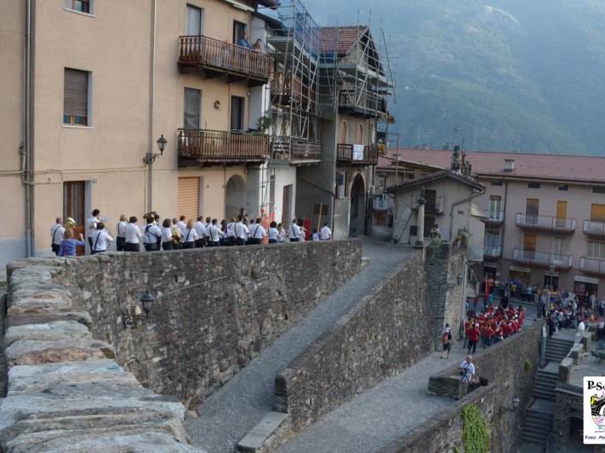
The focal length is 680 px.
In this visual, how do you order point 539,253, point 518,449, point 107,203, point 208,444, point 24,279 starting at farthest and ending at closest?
point 539,253, point 518,449, point 107,203, point 208,444, point 24,279

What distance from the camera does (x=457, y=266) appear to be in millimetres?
30223

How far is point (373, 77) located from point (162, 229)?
2200cm

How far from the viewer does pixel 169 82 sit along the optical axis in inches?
875

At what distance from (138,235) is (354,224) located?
83.0ft

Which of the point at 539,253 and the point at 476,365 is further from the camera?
the point at 539,253

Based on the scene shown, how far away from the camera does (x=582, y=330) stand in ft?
115

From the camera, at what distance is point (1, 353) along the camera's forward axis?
7307mm

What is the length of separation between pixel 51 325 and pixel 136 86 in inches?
603

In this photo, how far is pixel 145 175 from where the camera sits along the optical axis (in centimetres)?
2143

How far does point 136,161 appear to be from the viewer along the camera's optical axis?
21044 millimetres

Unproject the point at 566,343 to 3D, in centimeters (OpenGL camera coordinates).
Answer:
(1324, -589, -3388)

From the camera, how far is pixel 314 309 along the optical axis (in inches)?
839

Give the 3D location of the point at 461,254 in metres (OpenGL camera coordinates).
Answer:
(7.35, -1.30, -31.19)

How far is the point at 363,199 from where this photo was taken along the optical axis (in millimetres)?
40596

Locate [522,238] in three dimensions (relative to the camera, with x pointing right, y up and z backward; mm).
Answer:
(15875, -861, -48823)

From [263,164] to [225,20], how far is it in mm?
5742

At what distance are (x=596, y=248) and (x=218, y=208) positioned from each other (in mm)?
31477

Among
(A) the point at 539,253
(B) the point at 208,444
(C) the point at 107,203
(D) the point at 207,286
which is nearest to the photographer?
(B) the point at 208,444

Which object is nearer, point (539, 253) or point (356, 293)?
point (356, 293)

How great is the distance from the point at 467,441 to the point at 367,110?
21.1 m

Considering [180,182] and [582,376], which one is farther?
[582,376]

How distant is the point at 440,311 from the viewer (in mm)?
28269
